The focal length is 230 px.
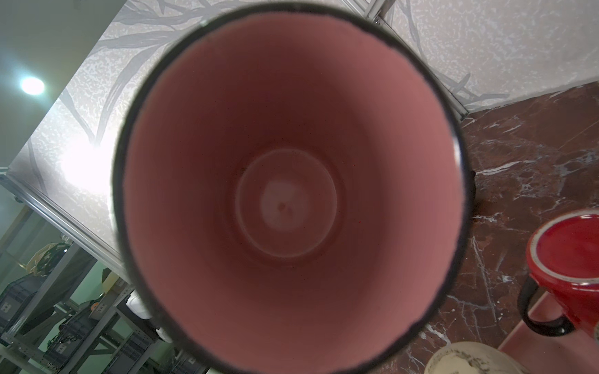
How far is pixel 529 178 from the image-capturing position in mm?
388

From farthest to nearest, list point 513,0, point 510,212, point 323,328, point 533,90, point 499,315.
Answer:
point 533,90 → point 513,0 → point 510,212 → point 499,315 → point 323,328

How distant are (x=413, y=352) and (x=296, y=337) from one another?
38.6cm

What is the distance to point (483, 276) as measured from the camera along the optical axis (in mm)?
341

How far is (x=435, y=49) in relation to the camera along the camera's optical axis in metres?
0.632

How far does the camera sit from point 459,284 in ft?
1.184

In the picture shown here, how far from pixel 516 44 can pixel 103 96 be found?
40.92 inches

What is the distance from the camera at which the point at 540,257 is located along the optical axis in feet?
0.715

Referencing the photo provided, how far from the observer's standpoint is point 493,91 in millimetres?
608

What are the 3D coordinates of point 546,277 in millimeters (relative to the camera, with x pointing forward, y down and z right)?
(206, 73, 214)

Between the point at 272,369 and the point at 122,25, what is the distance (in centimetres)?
91.4

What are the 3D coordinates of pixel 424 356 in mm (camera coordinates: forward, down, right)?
(333, 227, 178)

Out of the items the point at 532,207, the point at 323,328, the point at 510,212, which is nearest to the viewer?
the point at 323,328

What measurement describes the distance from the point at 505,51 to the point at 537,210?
36.5 cm

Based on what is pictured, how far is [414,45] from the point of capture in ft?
2.198

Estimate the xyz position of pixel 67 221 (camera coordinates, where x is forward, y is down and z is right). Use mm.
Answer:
(683, 97, -703)

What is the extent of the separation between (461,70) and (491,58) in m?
0.079

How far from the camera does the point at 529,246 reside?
232 millimetres

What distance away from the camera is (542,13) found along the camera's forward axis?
1.389 feet

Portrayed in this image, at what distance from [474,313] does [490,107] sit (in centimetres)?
56.2

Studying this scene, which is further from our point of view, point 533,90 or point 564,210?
point 533,90

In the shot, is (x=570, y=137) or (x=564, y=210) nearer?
(x=564, y=210)

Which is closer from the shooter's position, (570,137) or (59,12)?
(570,137)
